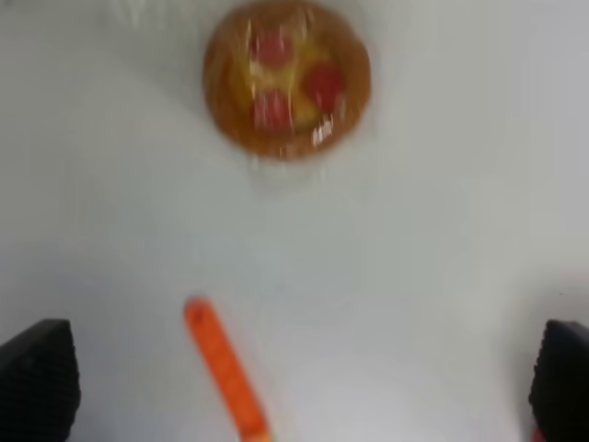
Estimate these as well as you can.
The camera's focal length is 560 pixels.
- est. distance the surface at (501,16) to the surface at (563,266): 13 centimeters.
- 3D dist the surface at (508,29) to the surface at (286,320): 18 centimeters.
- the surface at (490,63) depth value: 27 centimeters.
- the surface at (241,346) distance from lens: 28 centimeters.
